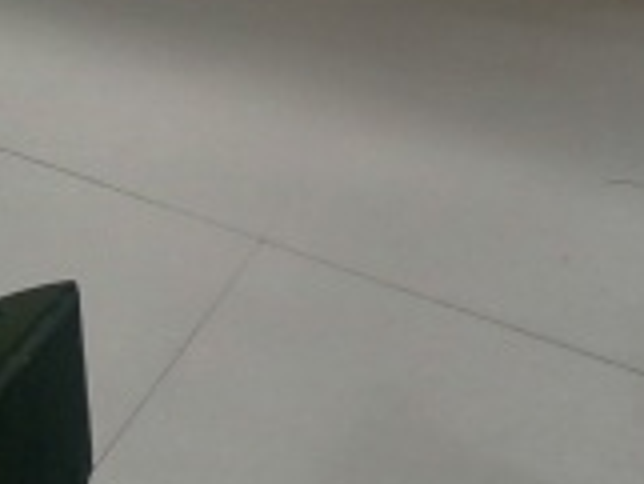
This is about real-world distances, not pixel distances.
A straight line from pixel <638, 294> to pixel <318, 414> would be 57 millimetres long.
A straight line from pixel <398, 274> to pixel <62, 218> would be 67 millimetres long.
A straight line from pixel <74, 150> to pixel <574, 58> would be 107 millimetres long.
Pixel <54, 350> lies at roughly 86 millimetres from the camera.
The distance from the camera to pixel <574, 58> is 185 millimetres.
Comparing pixel <74, 150> with pixel <318, 414>, the nearer to the camera is pixel <318, 414>.
The estimated depth of pixel <638, 294> from the camera is 145 millimetres.
Pixel <62, 218> appears at a camera distance of 171 millimetres.
